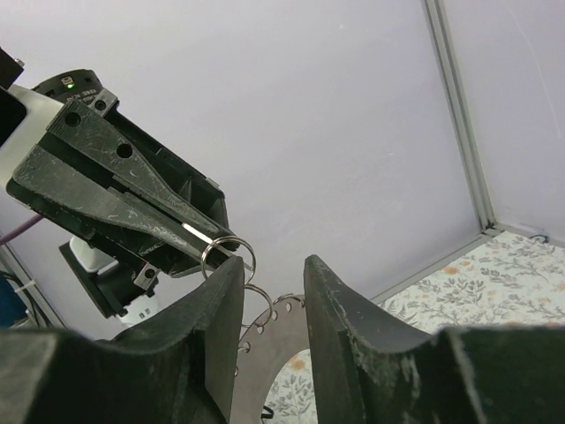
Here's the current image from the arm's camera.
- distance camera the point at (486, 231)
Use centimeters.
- about 99.4 centimeters
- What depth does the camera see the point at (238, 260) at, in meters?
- about 0.137 meters
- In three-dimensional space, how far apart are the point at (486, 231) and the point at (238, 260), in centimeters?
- about 101.6 centimeters
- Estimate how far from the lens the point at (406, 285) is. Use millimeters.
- about 894 millimeters
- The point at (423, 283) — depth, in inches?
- about 34.4 inches
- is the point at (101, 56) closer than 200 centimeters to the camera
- yes
